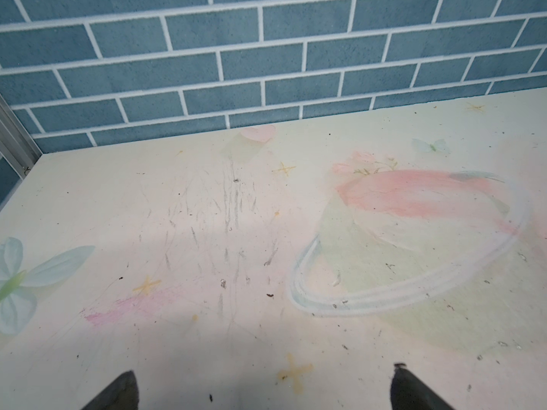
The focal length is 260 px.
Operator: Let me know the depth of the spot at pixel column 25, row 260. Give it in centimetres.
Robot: The camera is 23.7 cm from the spot at pixel column 25, row 260.
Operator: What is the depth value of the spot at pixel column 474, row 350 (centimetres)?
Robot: It's about 17.1 cm away.
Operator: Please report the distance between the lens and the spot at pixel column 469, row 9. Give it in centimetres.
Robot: That's 41.1 cm.
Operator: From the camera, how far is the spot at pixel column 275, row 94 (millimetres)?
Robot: The camera is 431 mm from the spot at pixel column 275, row 94.
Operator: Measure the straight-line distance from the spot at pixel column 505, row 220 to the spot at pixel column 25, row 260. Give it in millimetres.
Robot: Roughly 467 mm in a straight line.
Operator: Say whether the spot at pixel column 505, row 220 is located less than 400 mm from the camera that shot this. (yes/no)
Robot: yes
